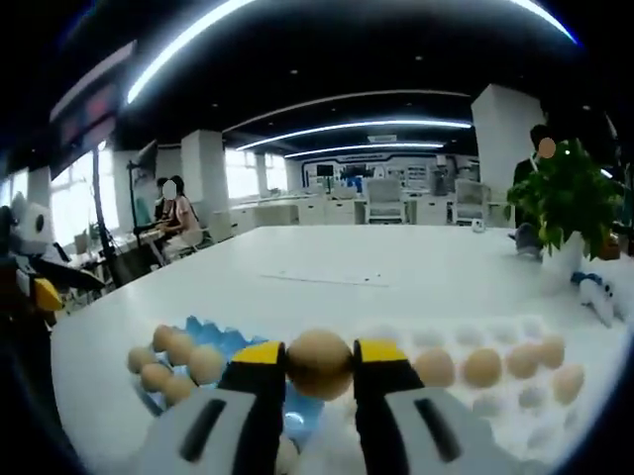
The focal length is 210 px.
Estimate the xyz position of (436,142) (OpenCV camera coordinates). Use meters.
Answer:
(3.375, -2.994, 4.790)

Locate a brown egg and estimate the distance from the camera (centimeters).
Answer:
(319,368), 9.2 centimeters

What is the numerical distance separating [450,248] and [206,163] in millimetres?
4429

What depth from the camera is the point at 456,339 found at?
0.676 ft

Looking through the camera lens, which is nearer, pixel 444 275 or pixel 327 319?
pixel 327 319

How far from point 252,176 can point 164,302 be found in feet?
19.39

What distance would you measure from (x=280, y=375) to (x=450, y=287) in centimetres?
37.2

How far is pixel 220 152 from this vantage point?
391.6 centimetres

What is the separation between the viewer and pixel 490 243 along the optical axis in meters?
0.54

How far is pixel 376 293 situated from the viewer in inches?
14.18

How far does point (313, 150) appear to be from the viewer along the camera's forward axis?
5.61 metres

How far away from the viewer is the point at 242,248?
73.7 centimetres

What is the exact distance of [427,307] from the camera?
0.29 meters

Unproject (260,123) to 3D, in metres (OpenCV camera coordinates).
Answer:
(-1.340, -2.750, 3.962)

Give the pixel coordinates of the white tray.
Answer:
(495,332)

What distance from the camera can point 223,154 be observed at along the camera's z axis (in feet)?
13.20

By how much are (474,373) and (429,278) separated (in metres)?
0.28

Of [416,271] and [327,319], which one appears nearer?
[327,319]

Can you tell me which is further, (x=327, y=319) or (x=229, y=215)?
(x=229, y=215)

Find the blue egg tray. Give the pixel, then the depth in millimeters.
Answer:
[213,332], 238 millimeters
